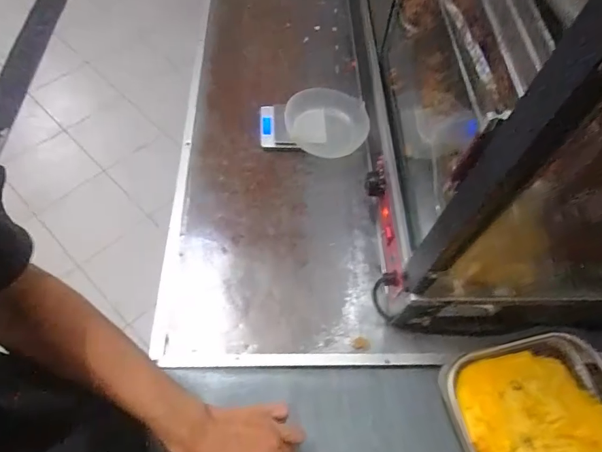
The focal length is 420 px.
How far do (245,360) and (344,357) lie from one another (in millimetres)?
142

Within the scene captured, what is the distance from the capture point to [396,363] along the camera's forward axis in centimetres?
60.6

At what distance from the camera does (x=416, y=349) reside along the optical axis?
0.617m

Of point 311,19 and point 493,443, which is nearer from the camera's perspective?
point 493,443

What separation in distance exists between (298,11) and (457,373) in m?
0.844

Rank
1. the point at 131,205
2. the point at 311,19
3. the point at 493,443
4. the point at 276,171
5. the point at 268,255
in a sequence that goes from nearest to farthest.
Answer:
1. the point at 493,443
2. the point at 268,255
3. the point at 276,171
4. the point at 311,19
5. the point at 131,205

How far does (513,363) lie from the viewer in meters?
0.583

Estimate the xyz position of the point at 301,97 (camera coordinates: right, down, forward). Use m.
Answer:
(0.001, -0.248, 0.807)

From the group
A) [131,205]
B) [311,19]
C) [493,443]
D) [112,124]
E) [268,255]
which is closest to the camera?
[493,443]

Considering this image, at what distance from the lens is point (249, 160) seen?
0.773 m

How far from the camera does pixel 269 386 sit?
57.8 centimetres

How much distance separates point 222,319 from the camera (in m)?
0.623

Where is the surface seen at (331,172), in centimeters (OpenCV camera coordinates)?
(5.6, -9.7, 76.1)

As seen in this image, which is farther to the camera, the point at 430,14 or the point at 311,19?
the point at 311,19

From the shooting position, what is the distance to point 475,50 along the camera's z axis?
54.7cm

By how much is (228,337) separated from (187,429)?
189 millimetres

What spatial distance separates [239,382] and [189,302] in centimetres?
14.1

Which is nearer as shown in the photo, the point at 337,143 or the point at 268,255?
the point at 268,255

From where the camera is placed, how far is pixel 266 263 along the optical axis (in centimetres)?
68.5

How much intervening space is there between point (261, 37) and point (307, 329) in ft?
2.587

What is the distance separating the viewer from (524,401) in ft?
1.840

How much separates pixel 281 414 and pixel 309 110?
54.4 cm

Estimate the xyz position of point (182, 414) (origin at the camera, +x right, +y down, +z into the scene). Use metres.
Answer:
(-0.121, 0.194, 0.430)
